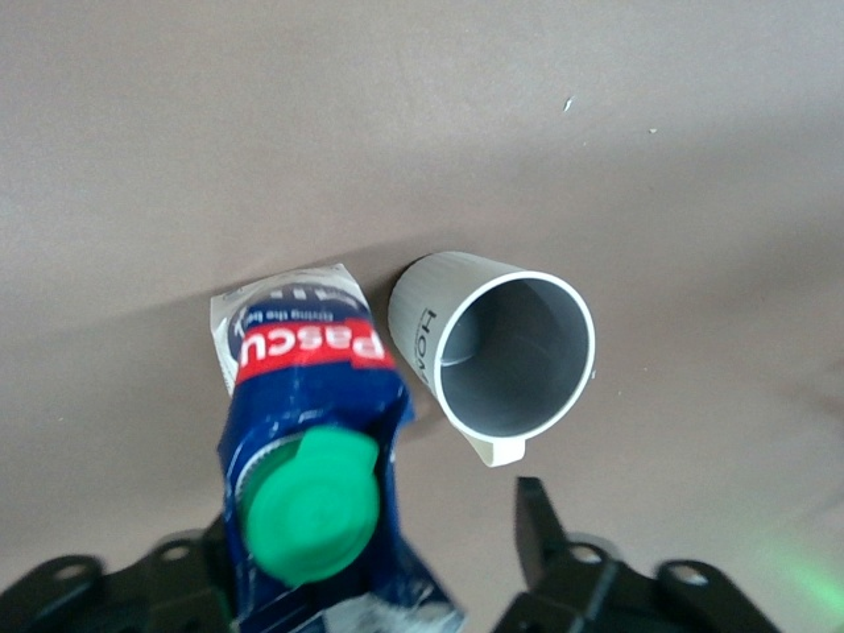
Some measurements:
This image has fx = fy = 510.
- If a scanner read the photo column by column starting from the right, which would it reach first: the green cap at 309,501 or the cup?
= the cup
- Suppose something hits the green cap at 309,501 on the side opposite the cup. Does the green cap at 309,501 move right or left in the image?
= right
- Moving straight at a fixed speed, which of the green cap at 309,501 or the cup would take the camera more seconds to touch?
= the cup
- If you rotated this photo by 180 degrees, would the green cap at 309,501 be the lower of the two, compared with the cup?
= no
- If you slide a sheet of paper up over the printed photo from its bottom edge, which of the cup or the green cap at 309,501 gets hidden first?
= the green cap
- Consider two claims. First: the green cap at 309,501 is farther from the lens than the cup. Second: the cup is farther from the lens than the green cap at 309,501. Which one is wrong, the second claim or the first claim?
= the first claim
